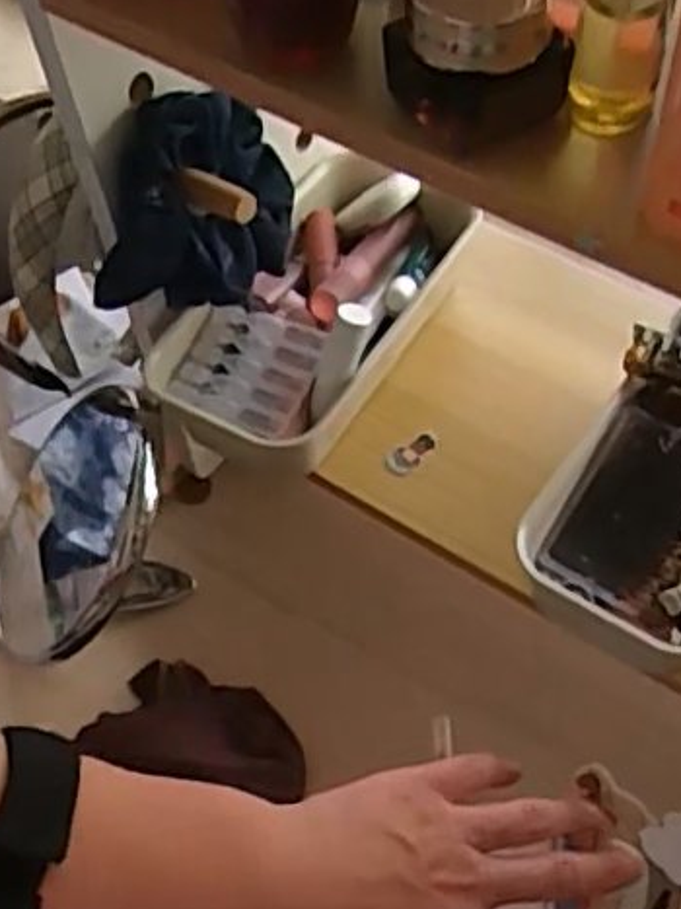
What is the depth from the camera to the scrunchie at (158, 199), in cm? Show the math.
Edge pixels: (183, 90), (183, 310)
Actual size across the view: about 10.0 cm
Apparent size = 310 - 90 = 220 px
Focal length: about 1090 px
Depth = focal length * actual size / apparent size = 1090 * 10.0 / 220 = 49.5 cm
